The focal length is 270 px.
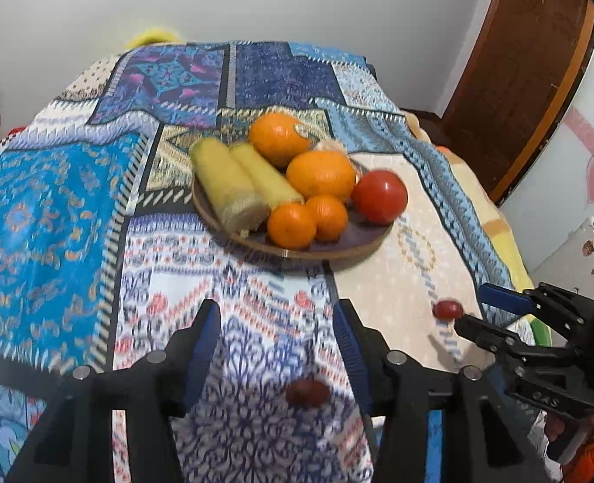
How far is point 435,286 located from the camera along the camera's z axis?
240 mm

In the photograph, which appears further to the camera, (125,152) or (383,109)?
(383,109)

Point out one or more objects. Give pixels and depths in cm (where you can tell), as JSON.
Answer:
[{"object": "tomato", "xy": [380, 196], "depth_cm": 21.5}, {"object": "brown plate", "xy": [313, 253], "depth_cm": 18.8}, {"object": "brown door", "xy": [517, 68]}]

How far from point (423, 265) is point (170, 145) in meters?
0.312

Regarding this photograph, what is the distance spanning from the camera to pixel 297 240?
7.22 inches

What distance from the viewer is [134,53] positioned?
0.340m

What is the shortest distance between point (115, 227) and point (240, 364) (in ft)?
0.509

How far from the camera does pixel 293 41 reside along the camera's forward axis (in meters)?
1.098

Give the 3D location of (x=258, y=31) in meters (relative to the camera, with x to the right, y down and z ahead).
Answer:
(-0.166, -1.011, 0.994)

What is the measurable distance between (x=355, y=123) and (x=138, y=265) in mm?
384

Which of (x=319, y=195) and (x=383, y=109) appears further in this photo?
(x=383, y=109)

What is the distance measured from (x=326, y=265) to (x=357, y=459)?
156mm

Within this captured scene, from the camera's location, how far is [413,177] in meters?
0.328

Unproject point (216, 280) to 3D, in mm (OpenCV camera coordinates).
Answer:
(-61, 30, 195)

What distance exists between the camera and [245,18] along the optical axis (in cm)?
91.3

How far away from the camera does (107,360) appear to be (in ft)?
0.455

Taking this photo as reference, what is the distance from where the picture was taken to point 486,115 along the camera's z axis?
4.863 feet

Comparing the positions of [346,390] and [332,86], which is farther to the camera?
[332,86]
